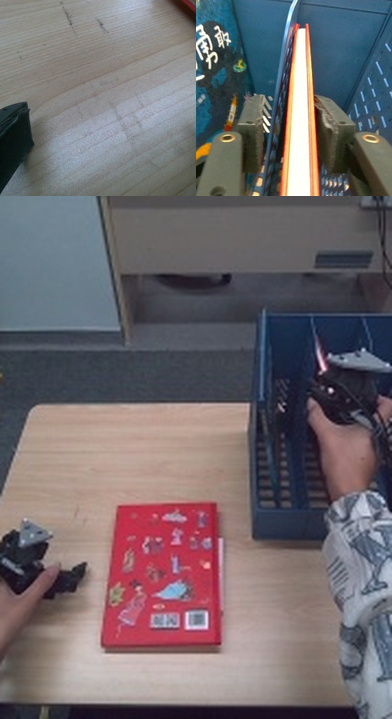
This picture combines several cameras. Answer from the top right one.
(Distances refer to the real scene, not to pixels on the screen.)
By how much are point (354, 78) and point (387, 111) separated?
0.078 meters

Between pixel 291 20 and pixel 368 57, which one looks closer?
pixel 291 20

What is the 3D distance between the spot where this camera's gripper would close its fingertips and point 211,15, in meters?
0.101

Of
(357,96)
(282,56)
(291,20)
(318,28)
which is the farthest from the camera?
(357,96)

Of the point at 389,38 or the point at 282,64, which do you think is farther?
the point at 389,38

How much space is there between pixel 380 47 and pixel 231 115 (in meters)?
0.161

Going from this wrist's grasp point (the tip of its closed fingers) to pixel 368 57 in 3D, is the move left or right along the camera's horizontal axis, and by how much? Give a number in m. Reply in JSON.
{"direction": "right", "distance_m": 0.081}

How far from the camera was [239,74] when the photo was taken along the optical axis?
0.638ft

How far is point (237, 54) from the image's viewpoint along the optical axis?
0.608 feet

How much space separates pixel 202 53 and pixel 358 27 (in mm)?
144

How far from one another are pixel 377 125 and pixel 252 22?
0.153 metres

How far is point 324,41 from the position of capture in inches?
7.42

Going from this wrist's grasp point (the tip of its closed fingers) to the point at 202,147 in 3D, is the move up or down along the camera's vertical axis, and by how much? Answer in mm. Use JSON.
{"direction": "down", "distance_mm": 35}

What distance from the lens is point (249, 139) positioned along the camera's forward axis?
0.071 metres

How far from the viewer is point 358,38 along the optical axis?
184 millimetres

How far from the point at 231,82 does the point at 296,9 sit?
0.097 m

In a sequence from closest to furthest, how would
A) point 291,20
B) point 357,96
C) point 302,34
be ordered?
point 291,20 → point 302,34 → point 357,96

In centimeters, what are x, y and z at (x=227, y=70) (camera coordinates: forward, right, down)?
(16.8, -6.6, -2.7)

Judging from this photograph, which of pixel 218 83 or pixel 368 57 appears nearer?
pixel 218 83

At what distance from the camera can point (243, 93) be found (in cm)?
20.9

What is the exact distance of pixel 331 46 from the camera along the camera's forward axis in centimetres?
19.1

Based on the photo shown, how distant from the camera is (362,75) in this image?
8.10 inches

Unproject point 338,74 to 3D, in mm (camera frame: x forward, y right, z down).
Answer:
(212, 50, -27)

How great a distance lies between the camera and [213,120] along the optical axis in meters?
0.153

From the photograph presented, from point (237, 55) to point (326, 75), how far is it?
4.08 inches

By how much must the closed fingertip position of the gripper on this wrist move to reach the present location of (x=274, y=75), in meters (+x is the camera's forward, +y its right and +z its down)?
(0.110, -0.019, -0.035)

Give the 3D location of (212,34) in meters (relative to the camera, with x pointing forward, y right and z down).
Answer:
(0.142, -0.068, -0.053)
